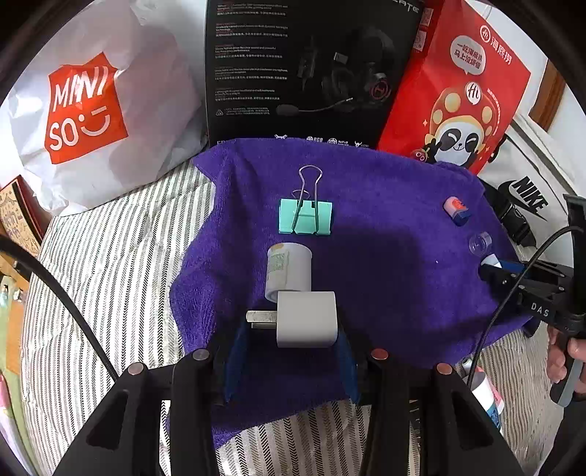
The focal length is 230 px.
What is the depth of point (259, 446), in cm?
9.9
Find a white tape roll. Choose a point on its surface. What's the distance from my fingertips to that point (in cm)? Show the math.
Where the fingertips would meet: at (288, 312), depth ≈ 13.1 cm
White tape roll: at (289, 260), depth ≈ 13.4 cm
Forward = object depth - fingertip depth = 13.4 - 13.1 = 0.3 cm
Right of the fingertips ≈ 0.1 cm
Down from the fingertips ≈ -3.1 cm
Straight-line distance = sqrt(forward^2 + right^2 + down^2) = sqrt(0.3^2 + 0.1^2 + (-3.1)^2) = 3.1 cm
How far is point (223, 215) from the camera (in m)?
0.14
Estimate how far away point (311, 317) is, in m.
0.10
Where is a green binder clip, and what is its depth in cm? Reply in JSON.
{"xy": [302, 217], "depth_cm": 17.2}
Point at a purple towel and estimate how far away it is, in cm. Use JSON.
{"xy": [397, 263], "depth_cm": 17.6}
